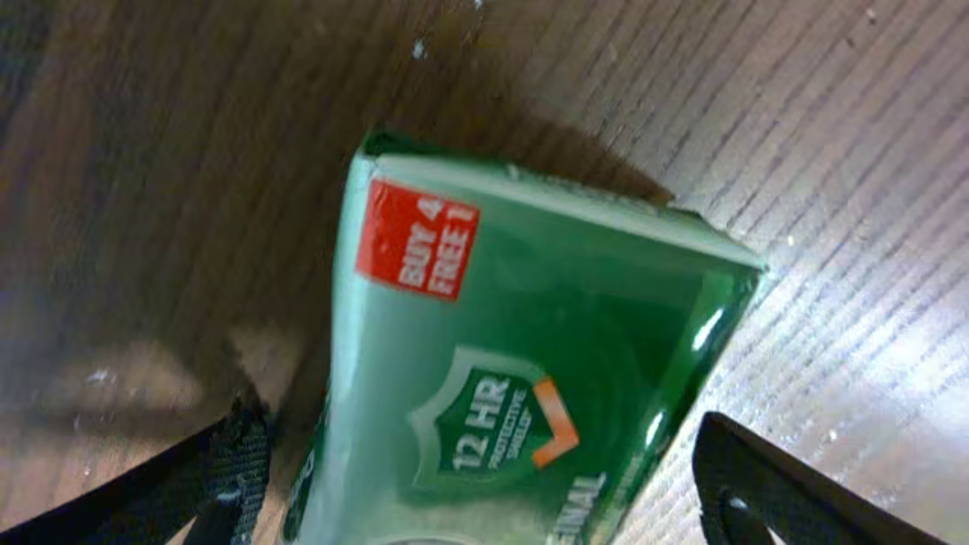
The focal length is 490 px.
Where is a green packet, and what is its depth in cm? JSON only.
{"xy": [542, 297], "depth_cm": 6.6}
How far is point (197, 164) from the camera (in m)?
0.076
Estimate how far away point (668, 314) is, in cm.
6.8
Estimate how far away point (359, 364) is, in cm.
6.8
